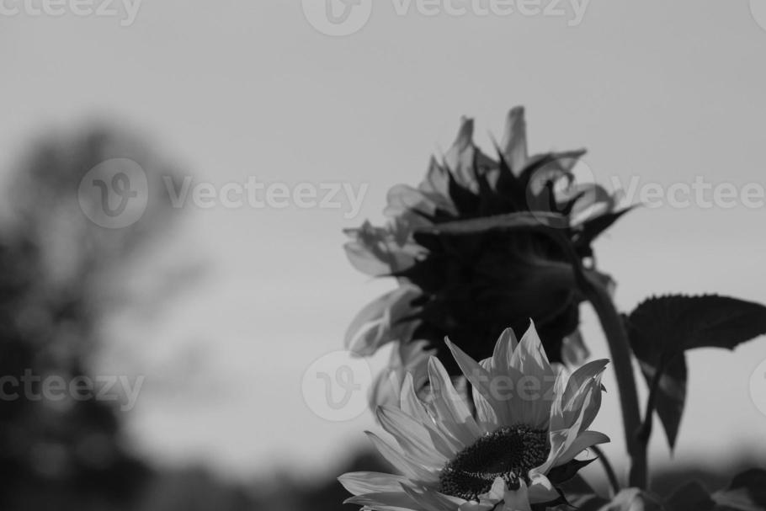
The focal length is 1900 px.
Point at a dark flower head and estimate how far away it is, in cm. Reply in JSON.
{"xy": [480, 261], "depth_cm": 121.2}
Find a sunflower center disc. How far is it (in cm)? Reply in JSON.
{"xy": [494, 461], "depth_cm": 97.8}
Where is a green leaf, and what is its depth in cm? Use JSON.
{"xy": [692, 332], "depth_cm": 121.7}
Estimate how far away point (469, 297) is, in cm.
120.8
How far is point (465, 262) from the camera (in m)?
1.214
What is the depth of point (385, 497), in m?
0.972
